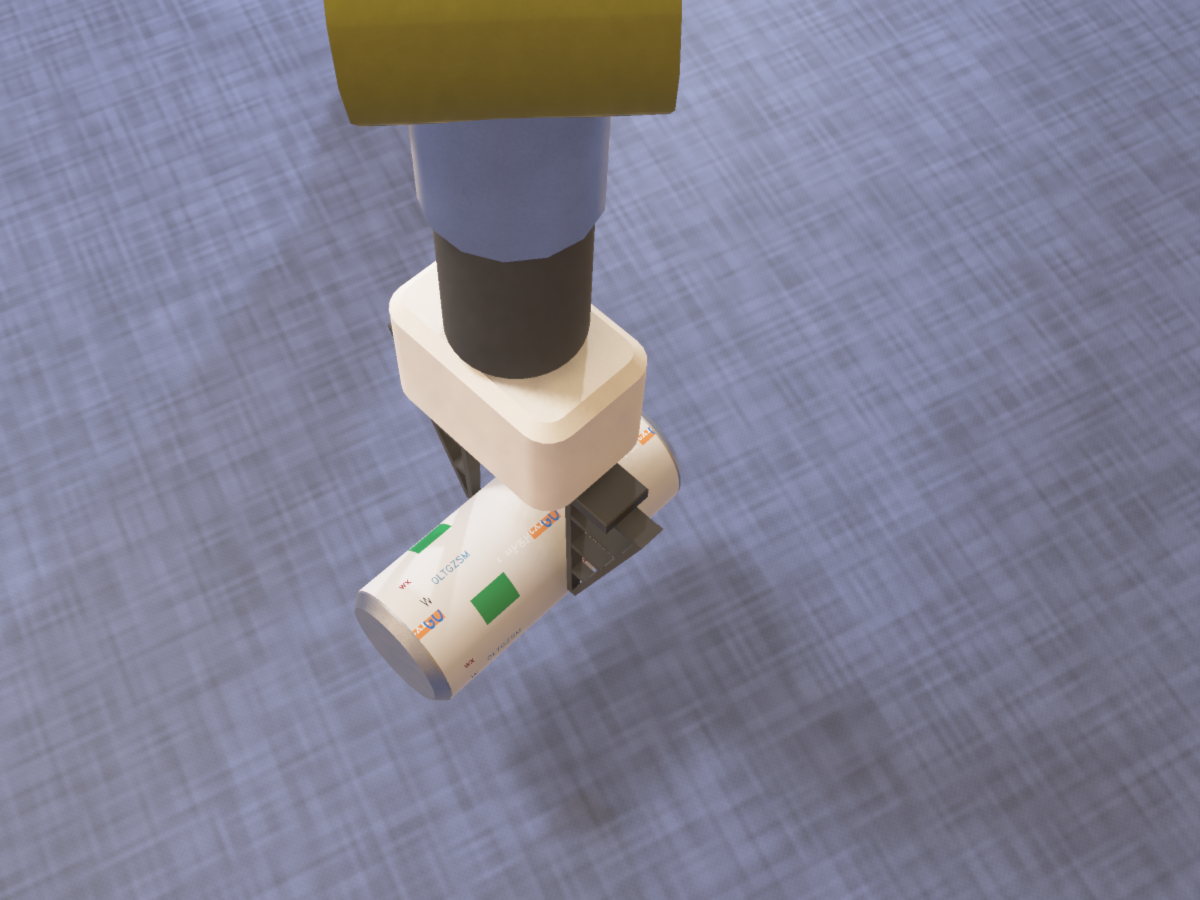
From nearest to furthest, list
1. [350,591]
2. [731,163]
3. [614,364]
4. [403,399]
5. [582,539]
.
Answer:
[614,364] → [582,539] → [350,591] → [403,399] → [731,163]

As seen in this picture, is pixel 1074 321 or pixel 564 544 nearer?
pixel 564 544

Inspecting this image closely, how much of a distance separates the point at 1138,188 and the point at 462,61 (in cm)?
56.8

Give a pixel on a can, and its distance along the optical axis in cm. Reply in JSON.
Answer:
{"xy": [486, 577], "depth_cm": 49.1}

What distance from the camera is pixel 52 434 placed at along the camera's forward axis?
0.666m

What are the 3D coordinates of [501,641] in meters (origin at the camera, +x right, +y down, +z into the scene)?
(-0.037, 0.072, 0.499)

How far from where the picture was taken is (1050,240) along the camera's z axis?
0.719m

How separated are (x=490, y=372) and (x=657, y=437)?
150 millimetres

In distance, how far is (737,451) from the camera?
0.661m

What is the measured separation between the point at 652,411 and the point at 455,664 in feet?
0.736

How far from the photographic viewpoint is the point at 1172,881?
0.568 m

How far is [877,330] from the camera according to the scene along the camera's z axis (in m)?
0.693

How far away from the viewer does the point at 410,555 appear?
500mm

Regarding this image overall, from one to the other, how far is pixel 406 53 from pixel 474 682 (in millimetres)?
386

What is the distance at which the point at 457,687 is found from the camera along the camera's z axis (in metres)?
0.494

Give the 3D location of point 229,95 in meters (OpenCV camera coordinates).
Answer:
(-0.213, -0.203, 0.765)

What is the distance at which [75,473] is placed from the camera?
656 millimetres

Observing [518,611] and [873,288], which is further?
[873,288]
